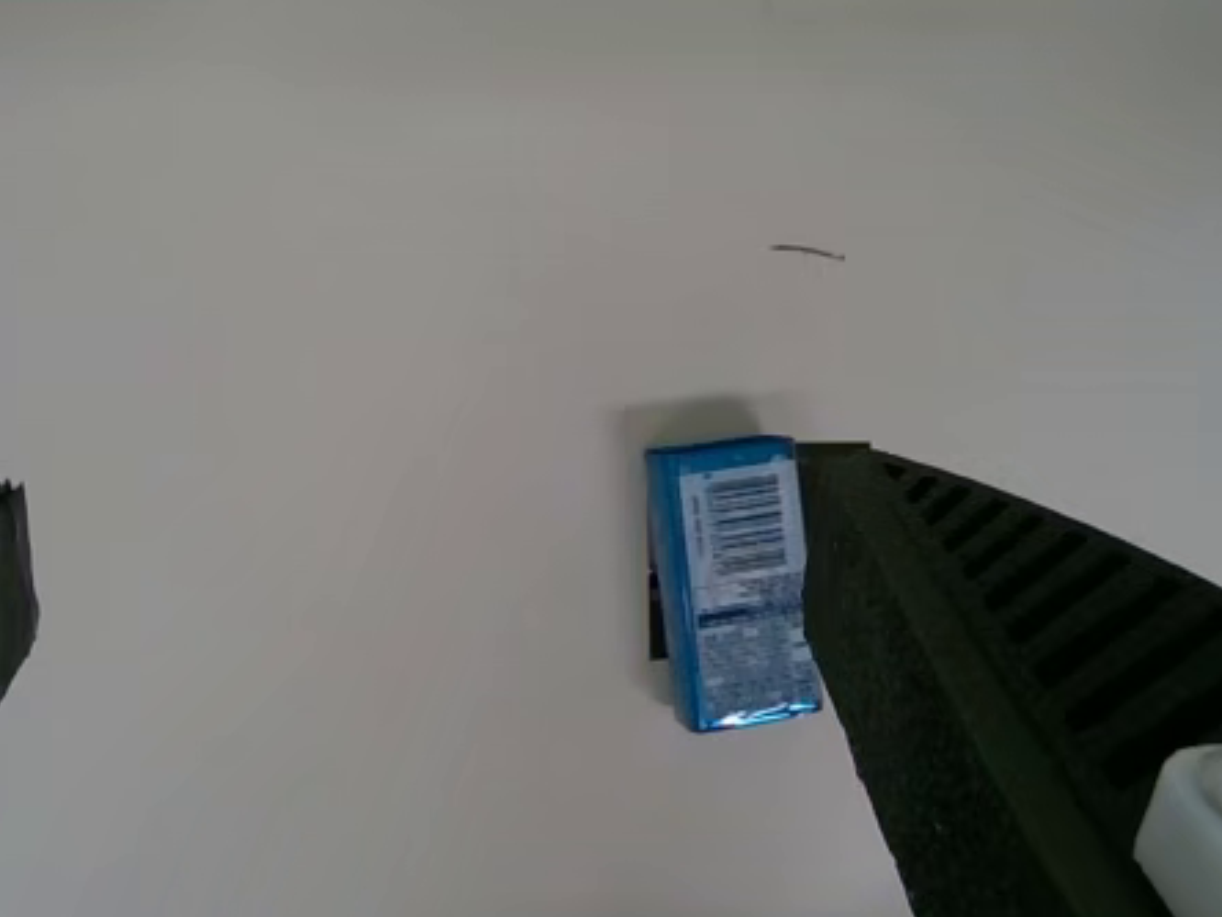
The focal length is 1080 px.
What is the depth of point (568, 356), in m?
0.30
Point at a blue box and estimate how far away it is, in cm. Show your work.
Position in the image: (722, 499)
Opposite edges: (716, 444), (751, 726)
Size in the image = √((751 - 716)² + (726 - 444)²) = 284 px
Physical size ≈ 7.8 cm
Depth = focal length × physical size / size in the image = 1080 × 7.8 / 284 = 29.7 cm
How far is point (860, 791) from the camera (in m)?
0.32
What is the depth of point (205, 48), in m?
0.28
